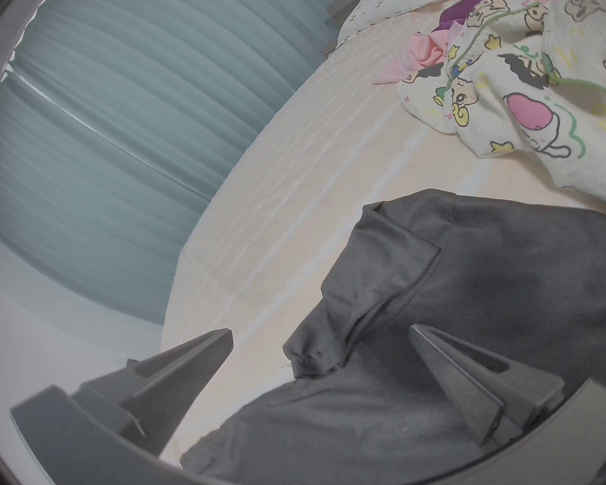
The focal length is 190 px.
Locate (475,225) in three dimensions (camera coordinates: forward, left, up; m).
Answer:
(0.088, -0.102, 0.009)

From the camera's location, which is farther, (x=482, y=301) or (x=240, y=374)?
(x=240, y=374)

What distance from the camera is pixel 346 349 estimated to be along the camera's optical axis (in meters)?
0.122

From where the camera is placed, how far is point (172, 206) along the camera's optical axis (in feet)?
4.173

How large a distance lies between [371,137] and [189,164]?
133.5 centimetres

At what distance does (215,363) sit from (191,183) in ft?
4.787

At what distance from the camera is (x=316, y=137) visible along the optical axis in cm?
34.6

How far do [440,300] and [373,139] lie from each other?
0.675 ft

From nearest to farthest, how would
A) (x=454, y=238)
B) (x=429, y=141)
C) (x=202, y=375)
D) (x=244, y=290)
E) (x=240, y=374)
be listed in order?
(x=202, y=375) → (x=454, y=238) → (x=429, y=141) → (x=240, y=374) → (x=244, y=290)

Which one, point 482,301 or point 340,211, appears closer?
point 482,301

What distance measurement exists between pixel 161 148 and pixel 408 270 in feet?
4.929

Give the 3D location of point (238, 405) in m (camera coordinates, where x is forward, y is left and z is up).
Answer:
(0.192, 0.083, -0.202)

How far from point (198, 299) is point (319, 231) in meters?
0.402

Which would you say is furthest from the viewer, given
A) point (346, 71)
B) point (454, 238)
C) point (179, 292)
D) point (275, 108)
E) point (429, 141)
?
point (275, 108)

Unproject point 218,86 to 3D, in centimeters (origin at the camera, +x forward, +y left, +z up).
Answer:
(94.1, 54.5, 96.4)

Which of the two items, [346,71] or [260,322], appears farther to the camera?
[346,71]

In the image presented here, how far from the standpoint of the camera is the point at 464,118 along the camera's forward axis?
0.104 m

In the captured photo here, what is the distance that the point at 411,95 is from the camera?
165mm

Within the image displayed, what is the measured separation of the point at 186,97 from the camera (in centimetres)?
91.5

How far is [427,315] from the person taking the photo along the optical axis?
97 millimetres

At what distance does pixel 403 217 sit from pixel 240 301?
25.5 cm

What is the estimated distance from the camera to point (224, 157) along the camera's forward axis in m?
1.215

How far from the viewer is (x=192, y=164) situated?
1.166m
